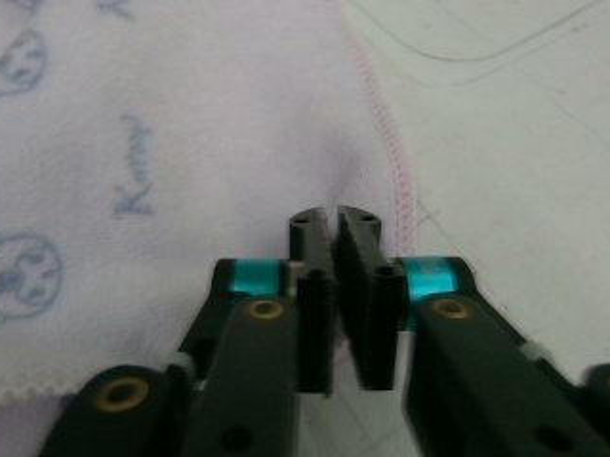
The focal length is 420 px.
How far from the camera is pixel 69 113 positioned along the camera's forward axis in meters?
0.123

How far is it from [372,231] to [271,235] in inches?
1.13

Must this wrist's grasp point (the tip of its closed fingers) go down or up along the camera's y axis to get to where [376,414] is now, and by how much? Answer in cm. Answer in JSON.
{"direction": "down", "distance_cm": 3.4}

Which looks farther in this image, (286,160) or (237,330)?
(286,160)

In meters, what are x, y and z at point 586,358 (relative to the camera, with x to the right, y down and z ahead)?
(0.068, 0.031, 0.102)

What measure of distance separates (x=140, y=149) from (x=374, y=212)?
7.1 cm

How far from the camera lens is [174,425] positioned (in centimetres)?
5.7

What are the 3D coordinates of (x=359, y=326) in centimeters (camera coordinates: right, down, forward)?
(1.1, 2.0, 8.3)

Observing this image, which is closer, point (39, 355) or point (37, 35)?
point (39, 355)

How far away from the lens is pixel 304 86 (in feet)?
0.420

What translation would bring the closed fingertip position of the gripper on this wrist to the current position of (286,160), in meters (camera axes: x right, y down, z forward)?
(-0.009, -0.026, 0.006)

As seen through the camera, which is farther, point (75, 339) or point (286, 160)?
point (286, 160)

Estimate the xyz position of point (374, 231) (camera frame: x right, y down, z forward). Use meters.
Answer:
(0.015, 0.001, 0.093)

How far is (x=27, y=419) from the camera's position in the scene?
0.087m

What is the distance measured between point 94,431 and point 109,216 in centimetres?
7.1

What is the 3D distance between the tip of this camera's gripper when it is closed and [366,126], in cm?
3.7

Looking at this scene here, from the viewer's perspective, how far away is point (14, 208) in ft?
0.351

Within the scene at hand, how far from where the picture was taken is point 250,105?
129 mm

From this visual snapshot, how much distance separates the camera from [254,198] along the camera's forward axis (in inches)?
4.47

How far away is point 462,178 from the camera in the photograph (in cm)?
12.2

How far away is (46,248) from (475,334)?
101 mm

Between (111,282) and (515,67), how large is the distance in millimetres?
140

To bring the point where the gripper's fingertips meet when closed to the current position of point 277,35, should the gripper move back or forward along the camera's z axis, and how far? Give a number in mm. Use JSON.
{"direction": "forward", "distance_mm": 28}

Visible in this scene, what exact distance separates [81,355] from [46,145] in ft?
0.205

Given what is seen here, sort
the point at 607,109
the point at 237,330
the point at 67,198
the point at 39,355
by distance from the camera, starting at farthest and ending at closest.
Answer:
the point at 607,109 > the point at 67,198 > the point at 39,355 > the point at 237,330

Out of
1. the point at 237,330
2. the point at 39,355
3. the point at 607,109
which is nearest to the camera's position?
the point at 237,330

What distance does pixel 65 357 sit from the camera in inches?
3.60
